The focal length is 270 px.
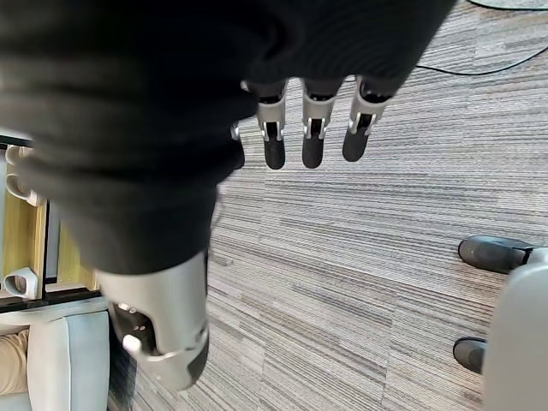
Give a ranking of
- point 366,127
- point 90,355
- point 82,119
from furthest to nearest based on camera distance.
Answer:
point 90,355
point 366,127
point 82,119

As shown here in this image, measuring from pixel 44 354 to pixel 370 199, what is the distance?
1425 mm

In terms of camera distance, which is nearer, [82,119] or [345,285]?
[82,119]

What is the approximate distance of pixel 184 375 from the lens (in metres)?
0.093

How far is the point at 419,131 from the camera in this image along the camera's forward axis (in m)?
0.582

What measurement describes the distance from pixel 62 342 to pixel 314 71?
4.877 ft

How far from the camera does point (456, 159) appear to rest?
53.8 centimetres

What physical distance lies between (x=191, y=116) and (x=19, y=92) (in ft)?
0.098

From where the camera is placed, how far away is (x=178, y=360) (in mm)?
83

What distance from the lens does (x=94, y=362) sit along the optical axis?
122.2 cm

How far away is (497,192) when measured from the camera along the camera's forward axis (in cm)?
49.8

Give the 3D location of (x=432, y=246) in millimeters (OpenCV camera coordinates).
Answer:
(357, 60, 561)

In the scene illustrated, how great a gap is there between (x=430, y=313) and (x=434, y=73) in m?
0.503

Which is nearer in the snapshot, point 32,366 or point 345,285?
point 345,285

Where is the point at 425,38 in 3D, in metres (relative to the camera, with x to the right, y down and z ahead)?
(0.040, -0.044, 0.066)

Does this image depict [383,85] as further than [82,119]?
Yes

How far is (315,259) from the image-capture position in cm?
73.5

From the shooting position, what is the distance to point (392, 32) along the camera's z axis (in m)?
0.061

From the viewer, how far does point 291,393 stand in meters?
0.779

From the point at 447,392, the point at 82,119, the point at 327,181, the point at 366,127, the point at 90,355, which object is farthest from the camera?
the point at 90,355

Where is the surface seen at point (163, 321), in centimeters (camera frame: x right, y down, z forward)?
(-2.6, 2.8, 7.3)

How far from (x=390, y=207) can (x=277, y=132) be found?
1.707 feet

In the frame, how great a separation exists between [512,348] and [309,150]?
0.920 ft
